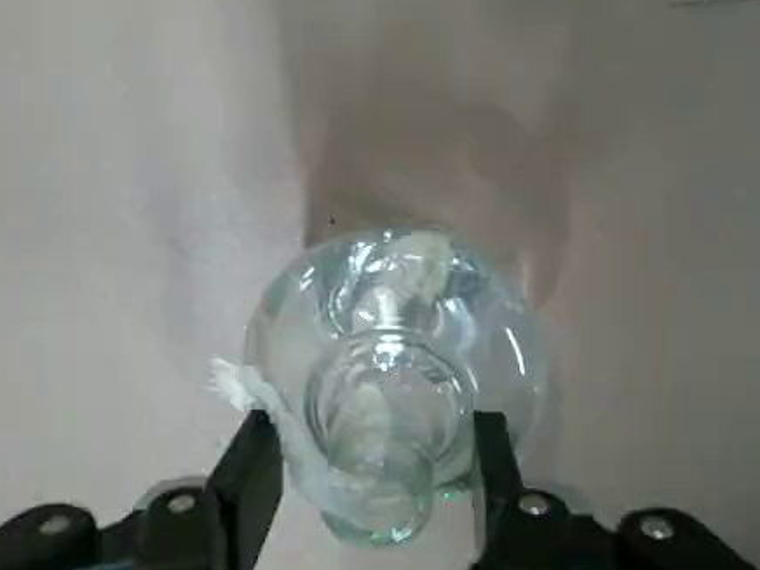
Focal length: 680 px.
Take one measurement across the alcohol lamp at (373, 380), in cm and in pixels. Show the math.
Real span ≈ 7.3 cm
Edge pixels: (286, 460), (491, 273)
Apparent span = √((491 - 286)² + (460 - 273)²) = 277 px
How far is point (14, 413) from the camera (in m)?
0.238
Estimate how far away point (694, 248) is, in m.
0.204
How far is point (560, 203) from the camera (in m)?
0.202
